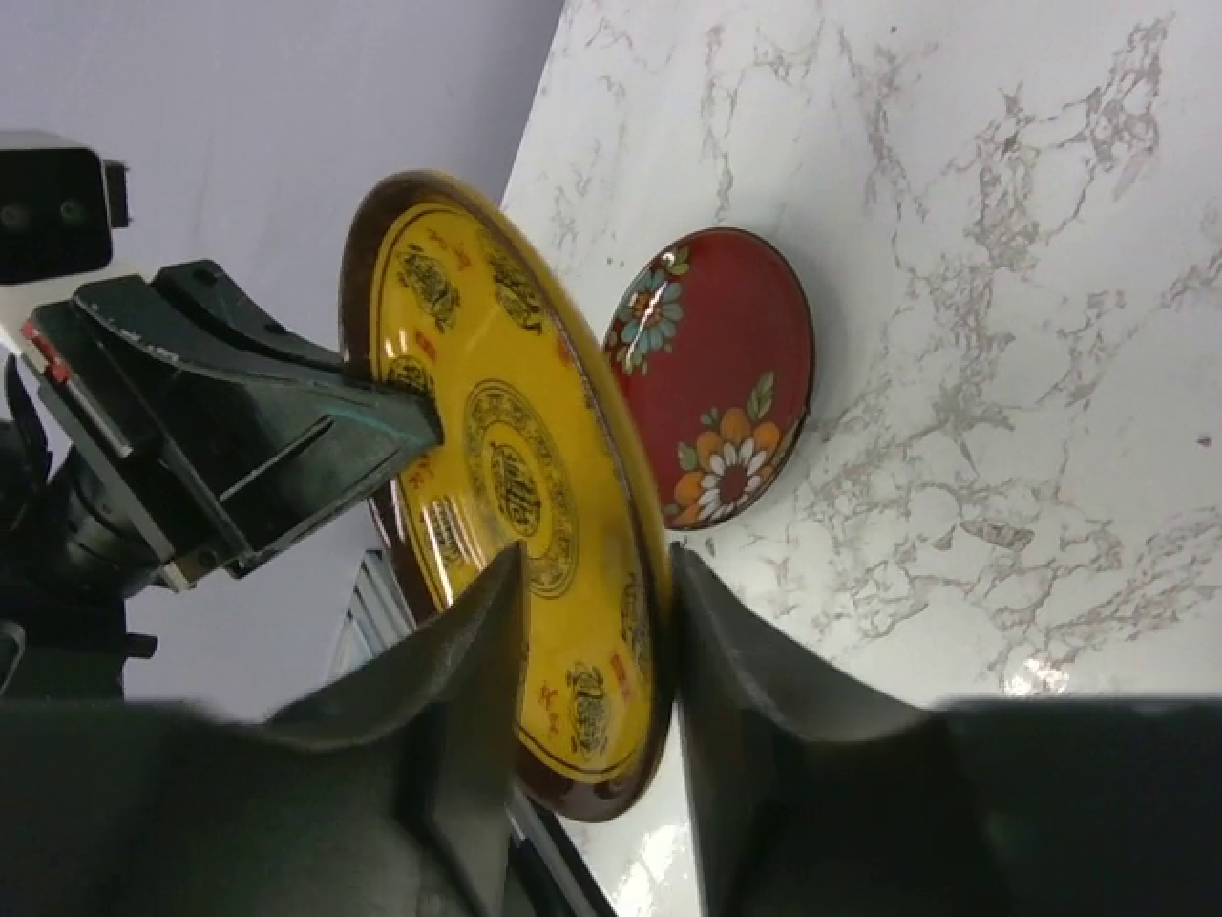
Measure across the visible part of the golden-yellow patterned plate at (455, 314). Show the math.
Actual size ≈ 14.3 cm
Opposite edges: (395, 178), (629, 804)
Apparent size = √((629 − 395)² + (804 − 178)²) = 668 px
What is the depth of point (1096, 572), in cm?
25.4
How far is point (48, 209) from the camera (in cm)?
23.8
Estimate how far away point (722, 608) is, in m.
0.109
